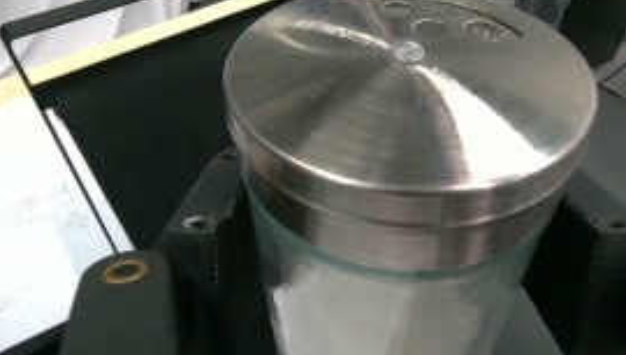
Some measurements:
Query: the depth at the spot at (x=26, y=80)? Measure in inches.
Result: 9.0 inches.
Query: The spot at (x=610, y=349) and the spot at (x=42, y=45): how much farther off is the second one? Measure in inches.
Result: 59.4 inches.
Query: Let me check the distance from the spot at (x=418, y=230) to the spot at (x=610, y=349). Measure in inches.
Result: 1.9 inches.
